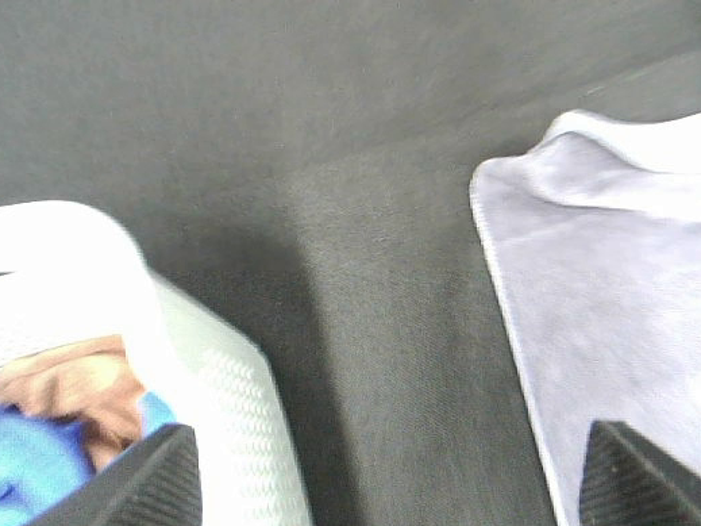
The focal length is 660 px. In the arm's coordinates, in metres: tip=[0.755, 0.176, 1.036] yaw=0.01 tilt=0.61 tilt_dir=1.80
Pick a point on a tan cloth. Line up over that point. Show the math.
Tan cloth: pixel (76, 386)
Spot straight below the gripper: (451, 460)
Gap right in the image ≈ -0.224 m
Gap up in the image ≈ 0.041 m
Image right, in the arm's axes = (cos(yaw), sin(yaw)) = (cos(0.01), sin(0.01)) = (1.000, 0.010)
Image up, in the arm's axes = (-sin(yaw), cos(yaw)) = (-0.010, 1.000)
Move = gap right × image right + gap up × image up = -0.224 × (1.000, 0.010) + 0.041 × (-0.010, 1.000) = (-0.224, 0.039) m
Goal = tip + move = (0.755, 0.176) + (-0.224, 0.039) = (0.531, 0.215) m
Length of the move = √((-0.224)² + 0.039²) = 0.227 m
Lined up to begin with (within 0.02 m)? 0.227 ≥ 0.02, so no
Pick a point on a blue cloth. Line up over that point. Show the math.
Blue cloth: pixel (29, 473)
Spot straight below the gripper: (451, 460)
Gap right in the image ≈ -0.222 m
Gap up in the image ≈ -0.009 m
Image right, in the arm's axes = (cos(yaw), sin(yaw)) = (cos(0.01), sin(0.01)) = (1.000, 0.010)
Image up, in the arm's axes = (-sin(yaw), cos(yaw)) = (-0.010, 1.000)
Move = gap right × image right + gap up × image up = -0.222 × (1.000, 0.010) + (-0.009) × (-0.010, 1.000) = (-0.222, -0.011) m
Goal = tip + move = (0.755, 0.176) + (-0.222, -0.011) = (0.533, 0.165) m
Length of the move = √((-0.222)² + (-0.011)²) = 0.222 m
Lined up to begin with (within 0.02 m)? 0.222 ≥ 0.02, so no
